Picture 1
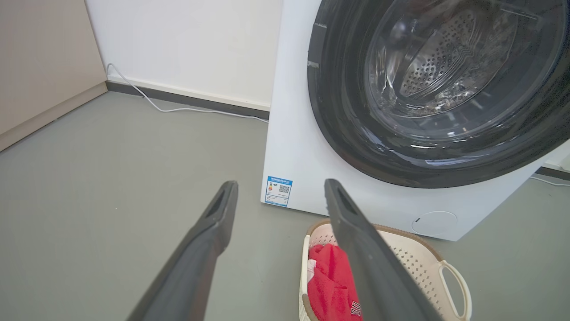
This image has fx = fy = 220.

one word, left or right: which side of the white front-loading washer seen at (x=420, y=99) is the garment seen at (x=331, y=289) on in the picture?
left
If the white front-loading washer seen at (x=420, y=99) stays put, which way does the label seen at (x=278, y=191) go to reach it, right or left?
right
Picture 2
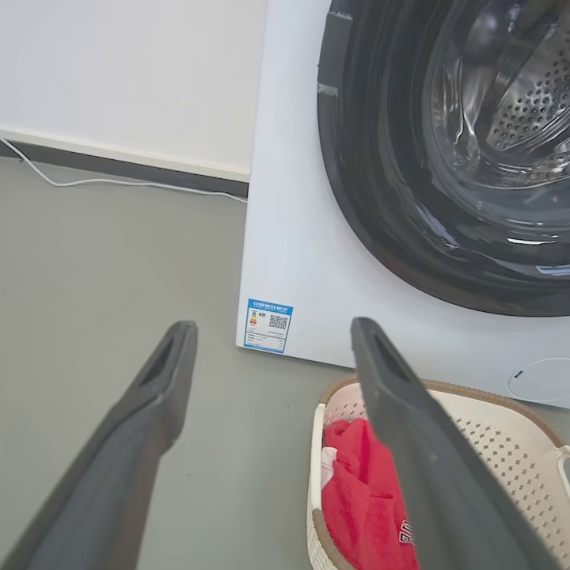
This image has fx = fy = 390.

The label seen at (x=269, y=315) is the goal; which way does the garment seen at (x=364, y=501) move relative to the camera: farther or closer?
farther
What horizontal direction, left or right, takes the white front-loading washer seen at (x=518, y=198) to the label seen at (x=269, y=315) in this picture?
left
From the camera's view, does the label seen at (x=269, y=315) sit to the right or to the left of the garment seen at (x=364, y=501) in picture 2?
left
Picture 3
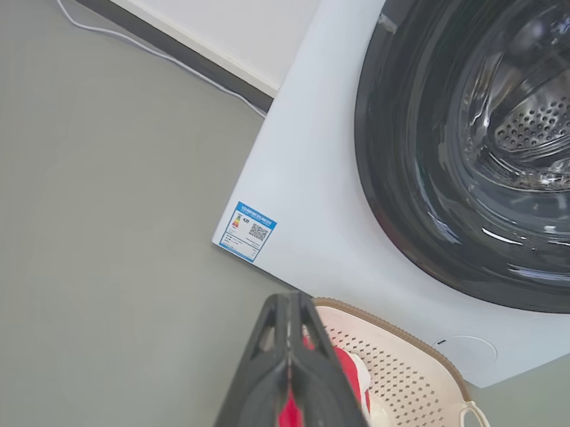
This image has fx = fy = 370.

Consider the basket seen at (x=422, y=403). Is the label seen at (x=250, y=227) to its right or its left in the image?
left
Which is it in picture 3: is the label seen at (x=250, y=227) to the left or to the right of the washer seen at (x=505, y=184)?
left
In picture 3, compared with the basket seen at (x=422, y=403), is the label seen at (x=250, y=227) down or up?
up
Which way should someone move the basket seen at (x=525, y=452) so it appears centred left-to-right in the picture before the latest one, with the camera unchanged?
left
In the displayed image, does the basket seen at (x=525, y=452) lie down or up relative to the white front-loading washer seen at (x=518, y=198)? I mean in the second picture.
down
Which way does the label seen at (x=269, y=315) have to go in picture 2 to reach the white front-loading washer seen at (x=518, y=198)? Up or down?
up
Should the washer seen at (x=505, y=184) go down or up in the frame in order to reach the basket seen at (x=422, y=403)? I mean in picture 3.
down
